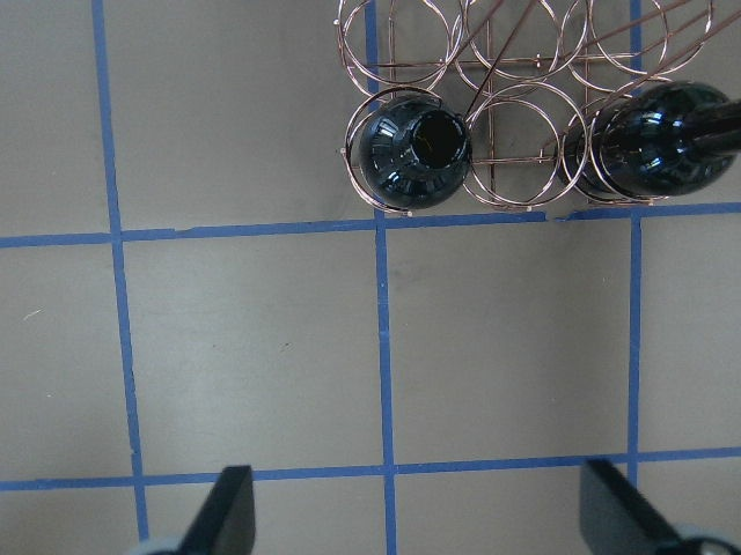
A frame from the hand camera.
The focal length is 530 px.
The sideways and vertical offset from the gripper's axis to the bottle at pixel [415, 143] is 0.006 meters right and 0.110 meters up.
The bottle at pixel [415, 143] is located 0.141 meters from the end effector's fingertips.
